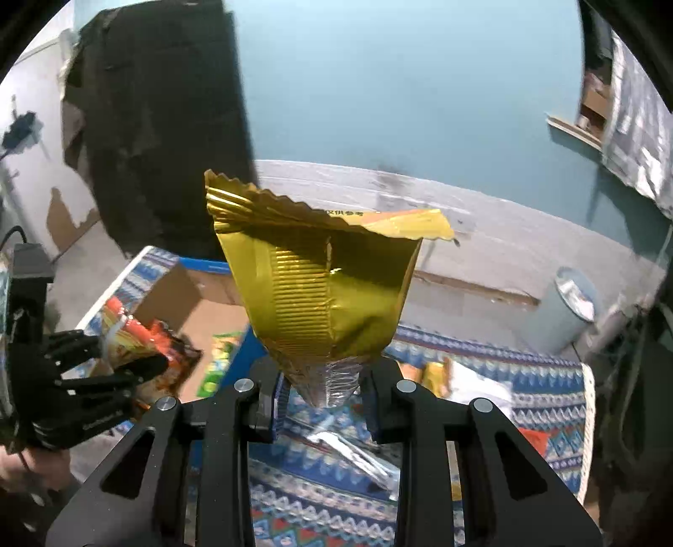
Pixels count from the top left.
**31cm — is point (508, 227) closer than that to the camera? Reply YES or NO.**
NO.

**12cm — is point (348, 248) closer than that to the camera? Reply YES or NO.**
YES.

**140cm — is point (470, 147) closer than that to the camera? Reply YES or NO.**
YES.

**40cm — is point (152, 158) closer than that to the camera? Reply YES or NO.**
NO.

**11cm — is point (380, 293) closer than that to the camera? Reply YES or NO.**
YES.

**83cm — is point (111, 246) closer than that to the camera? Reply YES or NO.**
NO.

